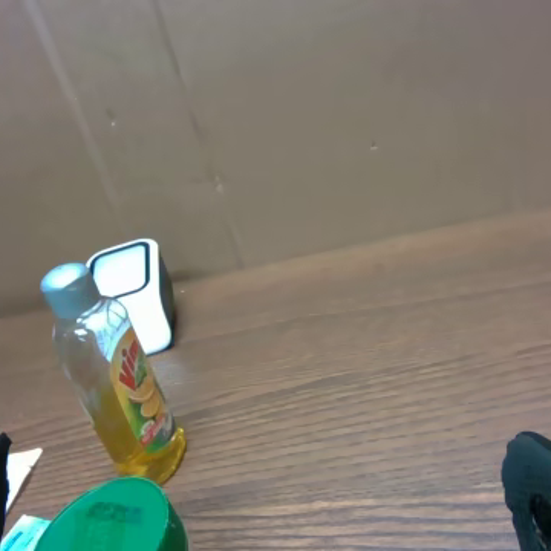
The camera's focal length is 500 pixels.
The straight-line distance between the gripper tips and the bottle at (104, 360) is 24.4 centimetres.
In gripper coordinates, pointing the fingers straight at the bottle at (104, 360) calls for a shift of 10.5 centimetres left and 11.0 centimetres down.
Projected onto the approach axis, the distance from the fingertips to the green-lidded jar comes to 8.8 centimetres.
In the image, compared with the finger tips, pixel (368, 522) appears lower.
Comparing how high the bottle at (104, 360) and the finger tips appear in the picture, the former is higher.
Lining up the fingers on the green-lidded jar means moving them 6.8 centimetres left and 12.6 centimetres down.
